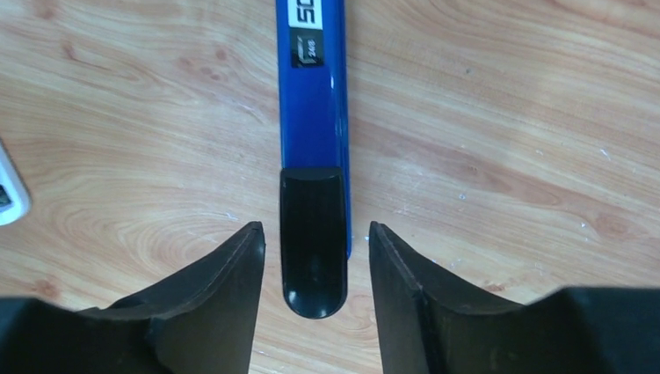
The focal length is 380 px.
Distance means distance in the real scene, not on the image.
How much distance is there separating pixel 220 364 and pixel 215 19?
16.0cm

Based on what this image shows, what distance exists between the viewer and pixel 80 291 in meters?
0.221

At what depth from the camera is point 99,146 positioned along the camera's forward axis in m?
0.198

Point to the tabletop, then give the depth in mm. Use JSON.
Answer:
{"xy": [518, 110], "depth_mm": 194}

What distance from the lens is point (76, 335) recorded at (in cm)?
3.9

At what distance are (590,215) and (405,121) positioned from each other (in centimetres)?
11.4

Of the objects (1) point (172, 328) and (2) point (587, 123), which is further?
(2) point (587, 123)

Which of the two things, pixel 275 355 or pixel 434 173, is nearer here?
pixel 434 173

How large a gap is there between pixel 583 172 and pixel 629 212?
36mm

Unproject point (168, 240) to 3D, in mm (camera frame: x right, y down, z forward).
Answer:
(-93, 31, 212)

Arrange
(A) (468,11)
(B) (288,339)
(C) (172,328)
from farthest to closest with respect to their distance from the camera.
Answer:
(B) (288,339), (A) (468,11), (C) (172,328)

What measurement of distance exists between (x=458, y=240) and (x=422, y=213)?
2.6 cm

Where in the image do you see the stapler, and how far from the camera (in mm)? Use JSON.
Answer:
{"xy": [315, 110], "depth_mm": 140}

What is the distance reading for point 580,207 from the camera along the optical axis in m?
0.207

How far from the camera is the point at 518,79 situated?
19.0 cm

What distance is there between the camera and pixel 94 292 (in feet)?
0.726

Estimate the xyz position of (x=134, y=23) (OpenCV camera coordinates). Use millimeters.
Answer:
(-97, -81, 182)

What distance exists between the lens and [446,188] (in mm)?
205

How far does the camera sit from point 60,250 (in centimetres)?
21.4
